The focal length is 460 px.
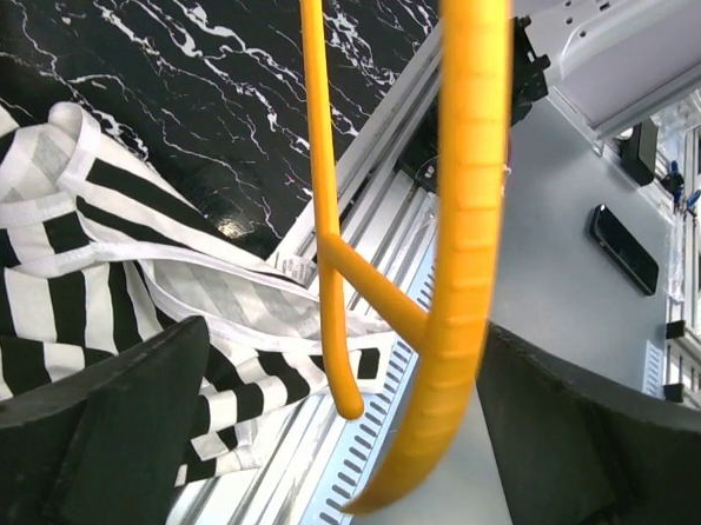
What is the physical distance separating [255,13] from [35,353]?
0.414 meters

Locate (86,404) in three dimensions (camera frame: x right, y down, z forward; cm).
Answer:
(-4.5, 2.4, 7.8)

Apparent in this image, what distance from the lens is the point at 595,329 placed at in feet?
1.992

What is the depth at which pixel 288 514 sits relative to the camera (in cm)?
33.8

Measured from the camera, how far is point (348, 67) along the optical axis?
0.543 metres

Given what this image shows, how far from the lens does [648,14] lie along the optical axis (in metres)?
0.421

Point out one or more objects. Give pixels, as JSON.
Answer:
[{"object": "curved yellow-orange plastic hanger", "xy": [468, 217]}]

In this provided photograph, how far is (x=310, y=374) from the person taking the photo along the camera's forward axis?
1.163 feet

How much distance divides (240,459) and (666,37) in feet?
2.599

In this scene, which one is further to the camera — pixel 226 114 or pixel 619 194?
pixel 619 194

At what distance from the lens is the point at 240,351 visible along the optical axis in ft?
1.080

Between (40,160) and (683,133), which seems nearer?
(40,160)

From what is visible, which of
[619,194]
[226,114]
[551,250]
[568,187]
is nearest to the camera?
[226,114]

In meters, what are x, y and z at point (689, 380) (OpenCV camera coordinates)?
(0.509, 0.178, 0.683)

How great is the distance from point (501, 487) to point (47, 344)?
0.408 metres

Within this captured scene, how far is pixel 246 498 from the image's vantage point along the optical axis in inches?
12.95

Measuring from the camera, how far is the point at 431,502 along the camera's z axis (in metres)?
0.401

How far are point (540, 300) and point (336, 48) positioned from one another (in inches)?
15.47
